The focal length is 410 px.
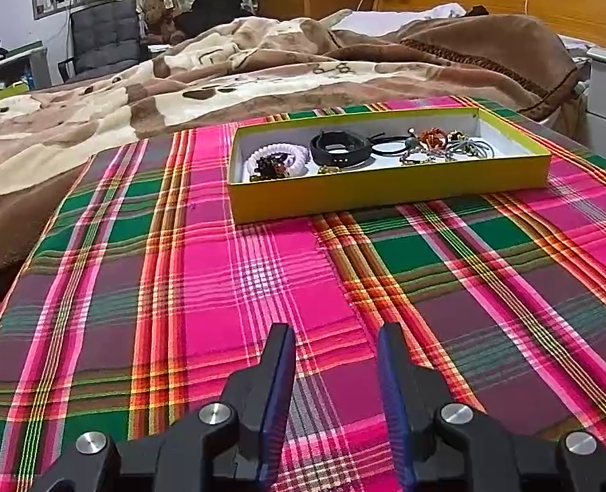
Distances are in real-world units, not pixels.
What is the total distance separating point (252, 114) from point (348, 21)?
1.30m

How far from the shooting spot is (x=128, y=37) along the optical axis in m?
2.16

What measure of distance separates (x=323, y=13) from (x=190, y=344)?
2161mm

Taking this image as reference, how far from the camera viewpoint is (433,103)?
1.840ft

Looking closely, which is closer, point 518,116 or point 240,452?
point 240,452

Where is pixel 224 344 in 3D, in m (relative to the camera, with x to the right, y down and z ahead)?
(-0.043, 0.053, 0.216)

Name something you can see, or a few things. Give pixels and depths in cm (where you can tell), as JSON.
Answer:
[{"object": "brown blanket", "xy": [222, 72], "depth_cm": 114.6}, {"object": "plaid-covered table", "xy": [317, 295], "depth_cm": 24.4}, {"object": "black band", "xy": [341, 148]}, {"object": "yellow tray", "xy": [391, 195], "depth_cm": 31.7}, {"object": "white bead bracelet", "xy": [277, 153]}]

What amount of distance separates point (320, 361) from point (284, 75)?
0.95 m

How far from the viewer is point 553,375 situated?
17.1cm

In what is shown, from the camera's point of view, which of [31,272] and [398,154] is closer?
[31,272]

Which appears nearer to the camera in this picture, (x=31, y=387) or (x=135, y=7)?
(x=31, y=387)

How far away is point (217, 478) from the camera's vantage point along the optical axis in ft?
0.23

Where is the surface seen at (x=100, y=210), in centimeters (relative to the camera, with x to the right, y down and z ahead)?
(-19.3, -3.1, 35.8)

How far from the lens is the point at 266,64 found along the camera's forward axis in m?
1.16

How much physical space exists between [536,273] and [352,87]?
2.446 ft

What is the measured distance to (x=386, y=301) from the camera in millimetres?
233

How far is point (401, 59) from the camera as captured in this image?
109.8 centimetres

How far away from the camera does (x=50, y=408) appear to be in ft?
0.58
